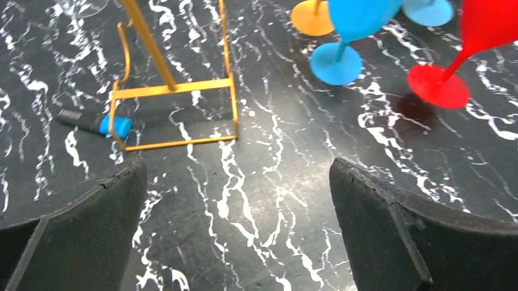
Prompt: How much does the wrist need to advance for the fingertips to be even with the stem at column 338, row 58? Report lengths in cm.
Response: 26.6 centimeters

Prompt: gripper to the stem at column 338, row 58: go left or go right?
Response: right

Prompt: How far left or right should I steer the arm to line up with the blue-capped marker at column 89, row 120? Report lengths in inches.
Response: 7.9 inches left

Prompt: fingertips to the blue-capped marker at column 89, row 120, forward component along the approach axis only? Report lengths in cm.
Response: 18.0 centimeters

